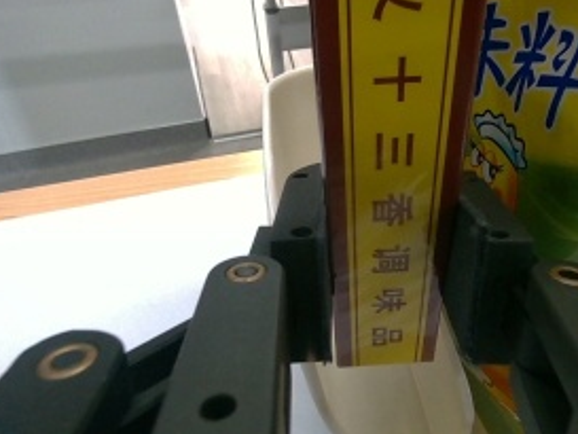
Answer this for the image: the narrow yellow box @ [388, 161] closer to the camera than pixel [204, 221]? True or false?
True.
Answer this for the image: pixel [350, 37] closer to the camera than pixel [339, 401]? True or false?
True.
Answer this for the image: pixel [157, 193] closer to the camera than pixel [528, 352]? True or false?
False.
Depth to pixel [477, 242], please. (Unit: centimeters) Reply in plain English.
That's 7.7 centimetres.
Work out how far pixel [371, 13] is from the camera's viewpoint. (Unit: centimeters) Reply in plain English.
It's about 6.6 centimetres away.
